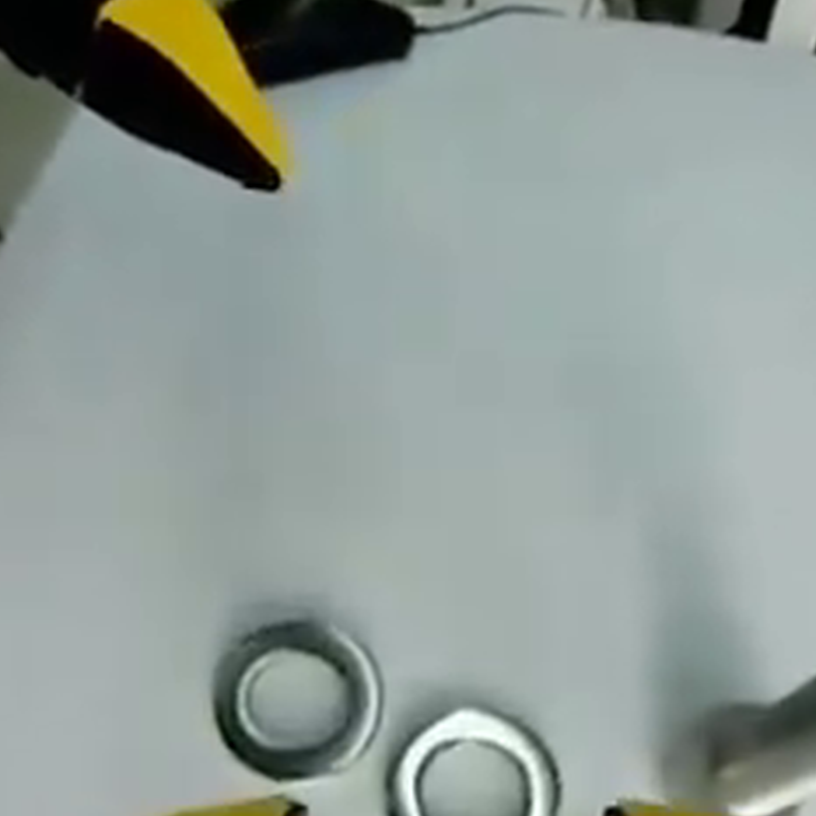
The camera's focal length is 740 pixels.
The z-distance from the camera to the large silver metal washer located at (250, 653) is 15.8 centimetres.
